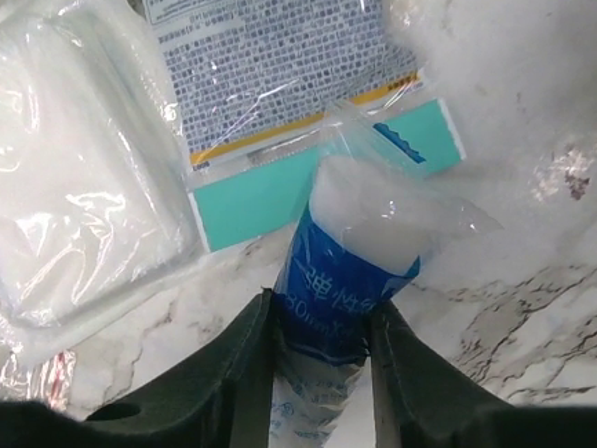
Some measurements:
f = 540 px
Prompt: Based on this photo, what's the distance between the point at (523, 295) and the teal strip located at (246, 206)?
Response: ~9.4 cm

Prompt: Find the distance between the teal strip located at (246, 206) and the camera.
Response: That's 16.0 cm.

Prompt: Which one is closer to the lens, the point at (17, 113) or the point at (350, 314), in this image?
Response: Should be the point at (350, 314).

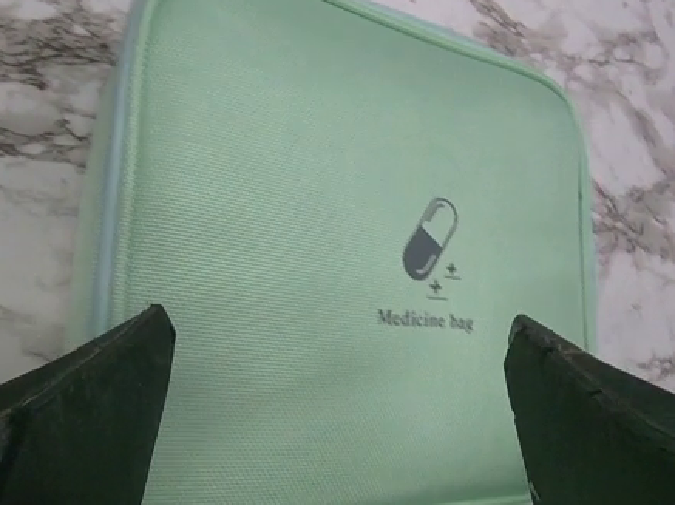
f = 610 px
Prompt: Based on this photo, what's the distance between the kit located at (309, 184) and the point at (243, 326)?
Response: ~5.8 cm

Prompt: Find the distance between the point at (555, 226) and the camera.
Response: That's 31.1 cm.

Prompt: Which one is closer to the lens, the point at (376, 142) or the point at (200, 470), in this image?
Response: Should be the point at (200, 470).

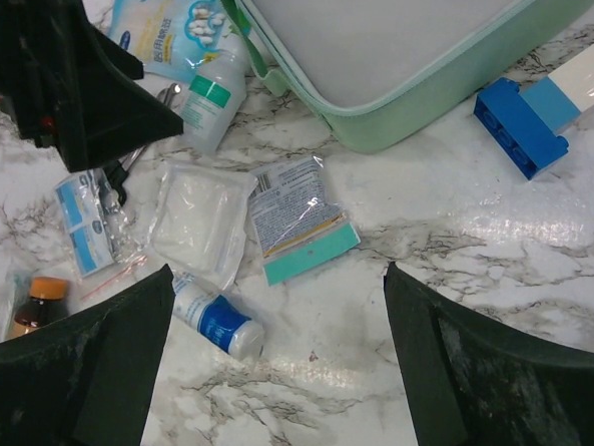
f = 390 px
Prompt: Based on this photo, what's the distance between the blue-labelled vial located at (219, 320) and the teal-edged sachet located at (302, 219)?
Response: ~10.1 cm

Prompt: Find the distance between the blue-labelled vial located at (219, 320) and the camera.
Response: That's 30.7 cm.

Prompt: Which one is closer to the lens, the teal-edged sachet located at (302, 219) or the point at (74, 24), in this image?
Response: Should be the point at (74, 24).

